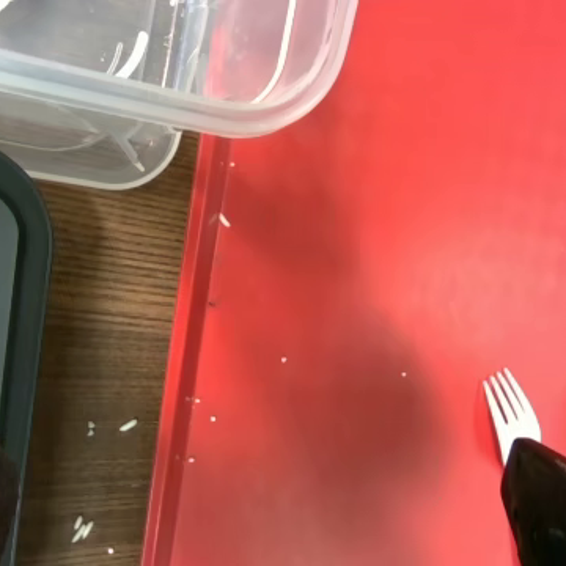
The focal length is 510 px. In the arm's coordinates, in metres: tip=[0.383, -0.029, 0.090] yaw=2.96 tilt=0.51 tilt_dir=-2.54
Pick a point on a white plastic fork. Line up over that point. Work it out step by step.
White plastic fork: at (513, 415)
Where the gripper would land: (155, 348)
Offset right in the image ≈ 0.177 m
Offset up in the image ≈ -0.047 m
Image right, in the arm's axes = (cos(yaw), sin(yaw)) = (cos(2.96), sin(2.96)) = (-0.984, 0.181)
Image up, in the arm's axes = (-sin(yaw), cos(yaw)) = (-0.181, -0.984)
Move = offset right × image right + offset up × image up = 0.177 × (-0.984, 0.181) + (-0.047) × (-0.181, -0.984) = (-0.166, 0.078) m
New position = tip + move = (0.383, -0.029) + (-0.166, 0.078) = (0.217, 0.049) m
Length of the move = √((-0.166)² + 0.078²) = 0.183 m
Lined up to begin with (within 0.02 m)? 0.183 ≥ 0.02, so no
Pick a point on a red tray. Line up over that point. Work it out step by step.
Red tray: at (464, 236)
Where the gripper would land: (155, 348)
Offset right in the image ≈ 0.142 m
Offset up in the image ≈ 0.042 m
Image right, in the arm's axes = (cos(yaw), sin(yaw)) = (cos(2.96), sin(2.96)) = (-0.984, 0.181)
Image up, in the arm's axes = (-sin(yaw), cos(yaw)) = (-0.181, -0.984)
Move = offset right × image right + offset up × image up = 0.142 × (-0.984, 0.181) + 0.042 × (-0.181, -0.984) = (-0.147, -0.016) m
New position = tip + move = (0.383, -0.029) + (-0.147, -0.016) = (0.236, -0.045) m
Length of the move = √((-0.147)² + (-0.016)²) = 0.148 m
Lined up to begin with (within 0.02 m)? 0.148 ≥ 0.02, so no
